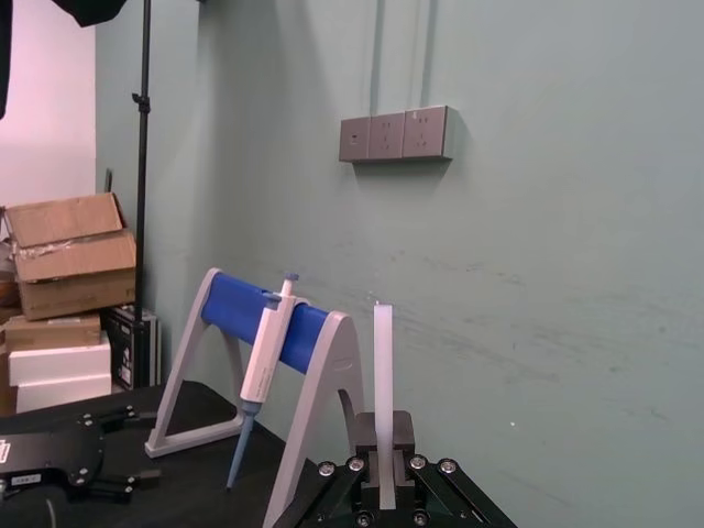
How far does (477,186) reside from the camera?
740mm

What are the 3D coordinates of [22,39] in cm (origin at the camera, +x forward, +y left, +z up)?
(214.6, 166.4, 115.8)

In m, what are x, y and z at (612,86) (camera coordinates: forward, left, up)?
(0.594, -0.354, 0.256)

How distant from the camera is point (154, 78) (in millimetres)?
1695

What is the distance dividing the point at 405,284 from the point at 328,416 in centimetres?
39.8

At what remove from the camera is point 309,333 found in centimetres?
47.6

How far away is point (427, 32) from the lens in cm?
80.1

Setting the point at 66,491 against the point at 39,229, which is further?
the point at 39,229

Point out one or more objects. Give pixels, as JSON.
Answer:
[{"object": "rod", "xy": [384, 364]}]

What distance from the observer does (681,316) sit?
546mm

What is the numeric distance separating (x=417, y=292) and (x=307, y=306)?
384mm

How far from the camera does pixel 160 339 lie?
5.519 ft

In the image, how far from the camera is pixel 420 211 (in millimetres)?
823

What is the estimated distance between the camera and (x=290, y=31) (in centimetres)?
108.3

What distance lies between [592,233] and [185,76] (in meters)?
1.44

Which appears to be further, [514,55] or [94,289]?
[94,289]

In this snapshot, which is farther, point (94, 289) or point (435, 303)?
point (94, 289)

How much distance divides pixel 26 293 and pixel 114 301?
295 mm
